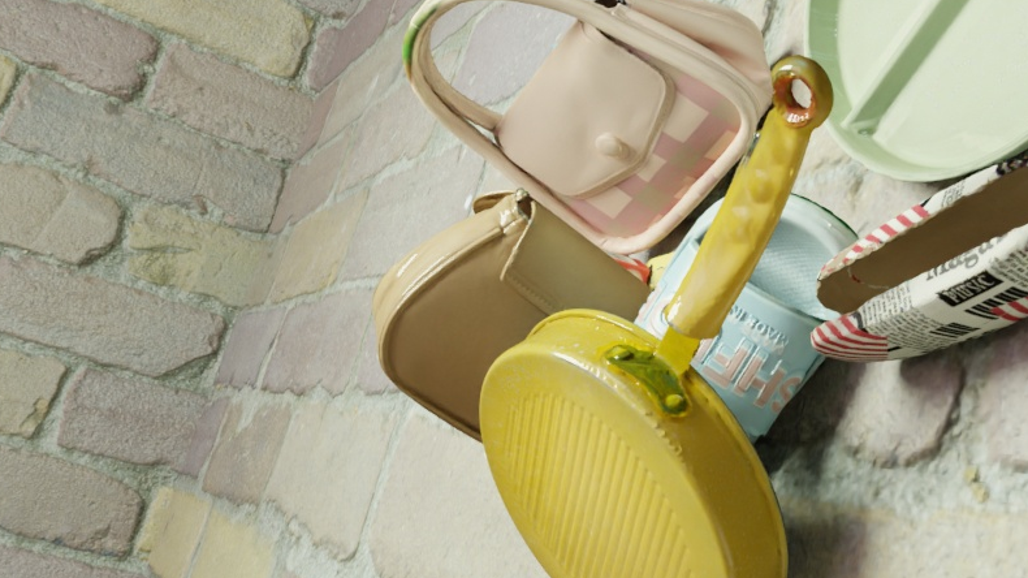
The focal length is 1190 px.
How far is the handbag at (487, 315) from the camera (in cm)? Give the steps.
Endpoints: (395, 386), (582, 235)
Real span ≈ 15.5 cm
Apparent span = √((582 − 395)² + (386 − 235)²) = 240 px
Distance from the camera = focal length × real span / apparent span = 1190 × 15.5 / 240 = 76.9 cm
